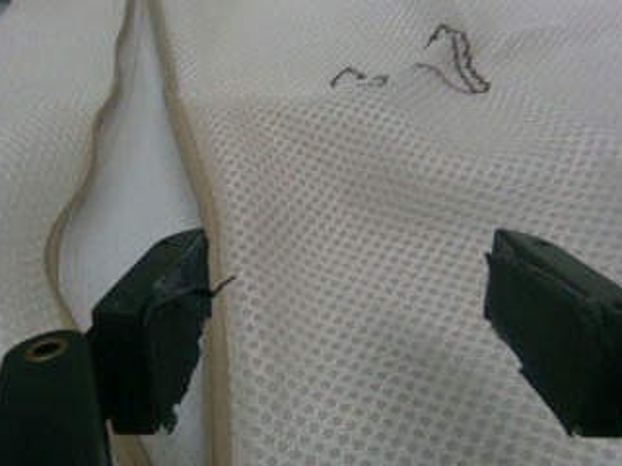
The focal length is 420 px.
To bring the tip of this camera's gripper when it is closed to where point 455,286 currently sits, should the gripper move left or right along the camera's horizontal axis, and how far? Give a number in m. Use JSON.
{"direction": "right", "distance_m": 0.037}

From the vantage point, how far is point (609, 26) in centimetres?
21.1

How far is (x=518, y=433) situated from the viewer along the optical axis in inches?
4.50

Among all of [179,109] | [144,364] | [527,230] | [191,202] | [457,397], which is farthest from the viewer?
[179,109]

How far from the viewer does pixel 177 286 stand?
7.8 cm

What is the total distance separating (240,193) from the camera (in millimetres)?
163

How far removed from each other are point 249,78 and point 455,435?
177mm

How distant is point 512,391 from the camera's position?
0.117 meters

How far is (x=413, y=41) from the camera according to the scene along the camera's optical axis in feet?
0.706

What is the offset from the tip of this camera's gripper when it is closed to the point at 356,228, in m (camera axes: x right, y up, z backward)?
(0.007, 0.008, -0.039)

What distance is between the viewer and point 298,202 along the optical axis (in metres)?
0.157

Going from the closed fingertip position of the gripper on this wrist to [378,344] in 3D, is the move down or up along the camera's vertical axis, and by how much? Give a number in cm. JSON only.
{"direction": "down", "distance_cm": 2.8}

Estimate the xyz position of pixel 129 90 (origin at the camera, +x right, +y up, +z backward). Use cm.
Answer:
(-8.8, 6.9, -20.3)

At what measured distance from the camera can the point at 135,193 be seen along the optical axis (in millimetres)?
171

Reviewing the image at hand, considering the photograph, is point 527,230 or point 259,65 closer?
point 527,230

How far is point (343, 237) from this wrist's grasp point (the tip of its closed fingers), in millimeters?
37

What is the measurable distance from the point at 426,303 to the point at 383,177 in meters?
0.049

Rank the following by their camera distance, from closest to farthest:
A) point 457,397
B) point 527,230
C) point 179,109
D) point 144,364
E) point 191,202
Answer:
point 144,364, point 457,397, point 527,230, point 191,202, point 179,109

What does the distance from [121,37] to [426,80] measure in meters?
0.160

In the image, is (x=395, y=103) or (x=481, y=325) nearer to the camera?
(x=481, y=325)

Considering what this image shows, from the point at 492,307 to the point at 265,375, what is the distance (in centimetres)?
6.9

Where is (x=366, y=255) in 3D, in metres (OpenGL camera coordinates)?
(0.019, -0.008, -0.145)

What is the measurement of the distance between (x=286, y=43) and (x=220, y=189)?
10.6cm

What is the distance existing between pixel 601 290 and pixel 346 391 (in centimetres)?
7.7

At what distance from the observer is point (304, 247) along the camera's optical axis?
14.9 cm

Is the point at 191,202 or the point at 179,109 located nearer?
the point at 191,202

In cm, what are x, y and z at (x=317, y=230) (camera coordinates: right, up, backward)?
(0.2, 0.1, -15.1)
